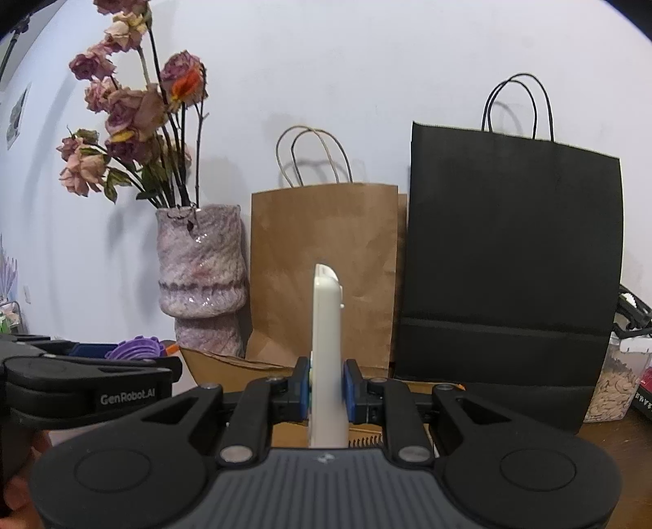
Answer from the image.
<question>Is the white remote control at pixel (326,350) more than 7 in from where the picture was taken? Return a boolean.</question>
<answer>False</answer>
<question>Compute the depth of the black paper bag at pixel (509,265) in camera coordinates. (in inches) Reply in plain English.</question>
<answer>It's 10.0 in away.</answer>
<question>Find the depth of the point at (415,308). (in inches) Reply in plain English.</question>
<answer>11.4 in from the camera.</answer>
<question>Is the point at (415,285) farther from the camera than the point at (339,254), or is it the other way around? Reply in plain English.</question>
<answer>I think the point at (339,254).</answer>
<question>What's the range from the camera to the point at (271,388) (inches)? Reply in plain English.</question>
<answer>Around 3.8 in.</answer>
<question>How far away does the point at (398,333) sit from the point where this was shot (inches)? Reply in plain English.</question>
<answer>Roughly 11.9 in from the viewpoint.</answer>
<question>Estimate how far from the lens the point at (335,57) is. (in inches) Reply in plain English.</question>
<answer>Roughly 13.7 in from the viewpoint.</answer>
